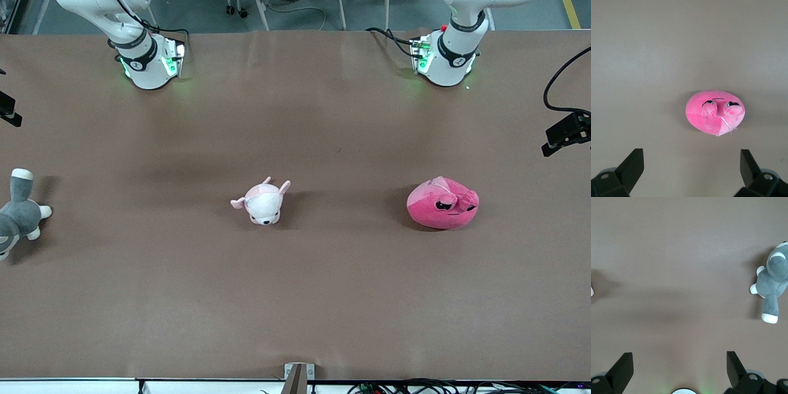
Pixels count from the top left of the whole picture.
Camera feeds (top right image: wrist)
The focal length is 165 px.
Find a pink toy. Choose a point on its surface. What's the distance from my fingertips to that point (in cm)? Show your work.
Where the fingertips would meet: at (691, 159), depth: about 16.4 cm
Pink toy: at (715, 113), depth: about 44.9 cm
Ahead = object depth - fingertip depth = 44.9 - 16.4 = 28.5 cm
Right of the fingertips: about 4.5 cm
Down from the fingertips: about -1.7 cm
Distance = sqrt(ahead^2 + right^2 + down^2) = sqrt(28.5^2 + 4.5^2 + (-1.7)^2) = 28.9 cm
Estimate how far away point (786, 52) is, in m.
0.602
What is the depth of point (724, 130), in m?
0.506
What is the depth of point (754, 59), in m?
0.600
